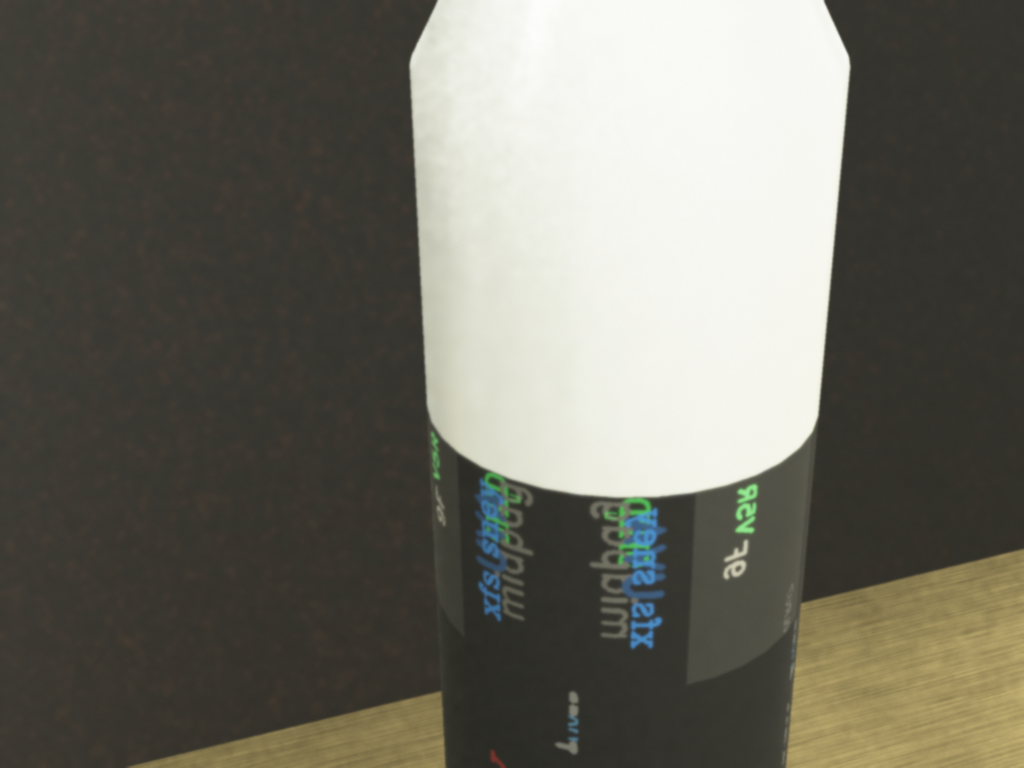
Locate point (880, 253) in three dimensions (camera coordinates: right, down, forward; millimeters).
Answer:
(227, -80, 889)

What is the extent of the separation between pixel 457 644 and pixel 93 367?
46.7 cm

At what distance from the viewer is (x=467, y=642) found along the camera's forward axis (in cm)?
32.8

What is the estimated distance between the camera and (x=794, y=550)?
32.0 cm

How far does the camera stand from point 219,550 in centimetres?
82.1

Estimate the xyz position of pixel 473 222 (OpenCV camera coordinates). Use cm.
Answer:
(-0.7, -3.1, 27.5)

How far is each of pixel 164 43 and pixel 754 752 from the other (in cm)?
48.6

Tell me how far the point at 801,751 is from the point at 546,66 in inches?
10.58

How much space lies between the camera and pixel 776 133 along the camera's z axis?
0.262 meters

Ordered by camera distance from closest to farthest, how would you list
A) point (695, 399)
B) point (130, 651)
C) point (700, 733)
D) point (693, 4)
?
point (693, 4) → point (695, 399) → point (700, 733) → point (130, 651)

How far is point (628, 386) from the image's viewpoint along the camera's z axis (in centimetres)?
27.7

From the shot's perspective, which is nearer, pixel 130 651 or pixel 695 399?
pixel 695 399

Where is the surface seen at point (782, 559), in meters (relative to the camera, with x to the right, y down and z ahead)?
(0.059, 0.038, 0.315)

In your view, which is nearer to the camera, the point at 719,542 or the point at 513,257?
the point at 513,257

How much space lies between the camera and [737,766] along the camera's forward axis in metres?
0.332

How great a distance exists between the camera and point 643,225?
0.262m

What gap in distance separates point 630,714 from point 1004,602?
249 mm

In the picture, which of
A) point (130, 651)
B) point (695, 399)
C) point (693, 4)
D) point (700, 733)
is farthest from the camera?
point (130, 651)

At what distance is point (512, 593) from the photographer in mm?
309

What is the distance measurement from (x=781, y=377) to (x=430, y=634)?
2.093 feet

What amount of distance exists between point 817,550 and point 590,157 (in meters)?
0.765

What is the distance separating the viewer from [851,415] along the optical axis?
0.939m

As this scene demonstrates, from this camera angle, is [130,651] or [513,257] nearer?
[513,257]
